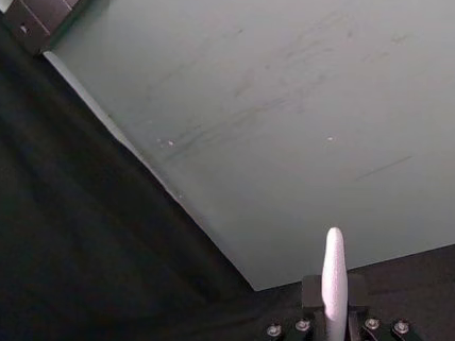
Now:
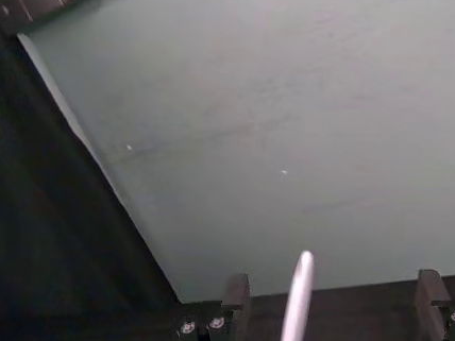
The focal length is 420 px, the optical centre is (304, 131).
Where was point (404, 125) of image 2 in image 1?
[454, 60]
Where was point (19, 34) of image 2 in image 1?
[44, 51]
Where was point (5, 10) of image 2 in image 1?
[23, 29]
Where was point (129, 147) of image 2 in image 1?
[170, 142]
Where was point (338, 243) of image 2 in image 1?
[404, 205]
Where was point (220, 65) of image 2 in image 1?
[240, 37]
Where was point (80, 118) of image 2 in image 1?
[118, 123]
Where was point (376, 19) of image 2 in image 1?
out of view
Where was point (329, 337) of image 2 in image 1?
[402, 314]
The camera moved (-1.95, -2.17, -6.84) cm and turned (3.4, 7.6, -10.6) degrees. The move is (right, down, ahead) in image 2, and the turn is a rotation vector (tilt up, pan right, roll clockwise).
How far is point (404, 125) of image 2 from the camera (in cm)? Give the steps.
Same point in image 1: (454, 60)
Lens distortion: small
With the camera's turn undone = (454, 60) rotated by (-3.4, -7.6, 10.6) degrees = (401, 110)
Parallax in y = 110 − 125 = -15 px
Pixels from centre = 110 − 131 = -21 px
Depth = (focal length × move down − pixels from centre × move ahead) / parallax = (420 × (-2.17) − (-21) × (-6.84)) / (-15) = (-911.4 − 143.64) / (-15) = -1055.04 / (-15) = 70.3 cm
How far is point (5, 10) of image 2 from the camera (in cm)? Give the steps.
Same point in image 1: (23, 29)
Lens distortion: small
With the camera's turn undone = (23, 29) rotated by (-3.4, -7.6, 10.6) degrees = (-35, -13)
Parallax in x = -35 − 5 = -40 px
Pixels from centre = -35 − 304 = -339 px
Depth = (focal length × move right − pixels from centre × move ahead) / parallax = (420 × (-1.95) − (-339) × (-6.84)) / (-40) = (-819 − 2318.76) / (-40) = -3137.76 / (-40) = 78.4 cm
